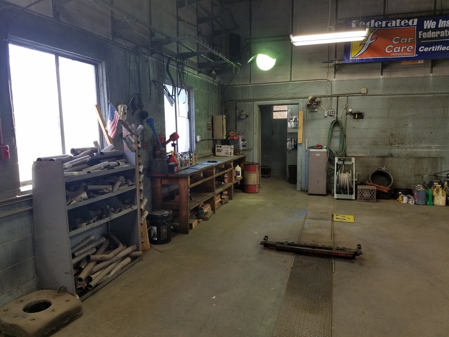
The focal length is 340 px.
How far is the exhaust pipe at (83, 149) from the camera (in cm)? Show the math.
Endpoints: (70, 152), (98, 150)
Actual size: about 27.4 cm
Size in the image = sqrt((98 - 70)^2 + (152 - 150)^2) = 28 px
Distance from the camera = focal length * actual size / size in the image = 340 * 27.4 / 28 = 332.7 cm
